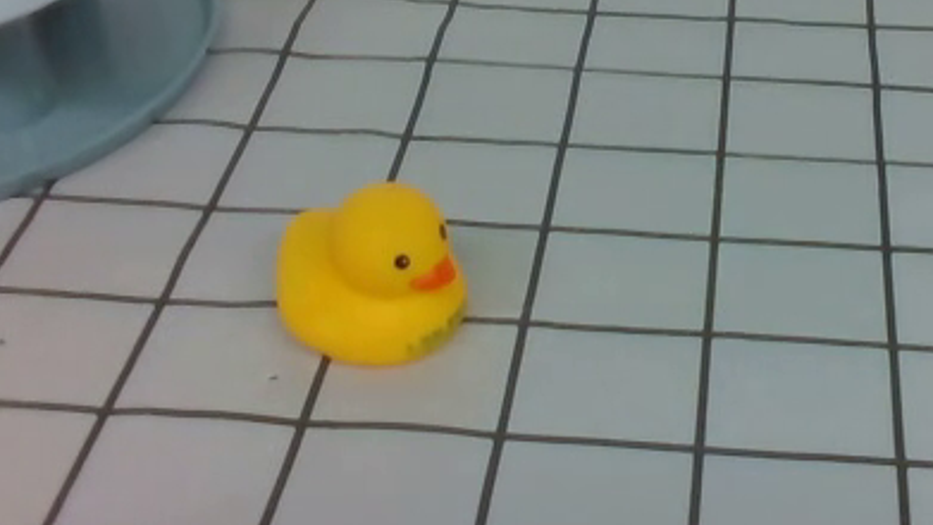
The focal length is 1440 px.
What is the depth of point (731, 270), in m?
0.370
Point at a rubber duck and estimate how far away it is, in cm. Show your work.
Pixel: (368, 275)
Endpoints: (280, 308), (453, 253)
Apparent span = √((453 - 280)² + (308 - 253)²) = 182 px
True span ≈ 4.3 cm
Depth = focal length · true span / apparent span = 1440 · 4.3 / 182 = 34.0 cm
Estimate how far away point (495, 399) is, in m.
0.334
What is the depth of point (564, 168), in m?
0.398
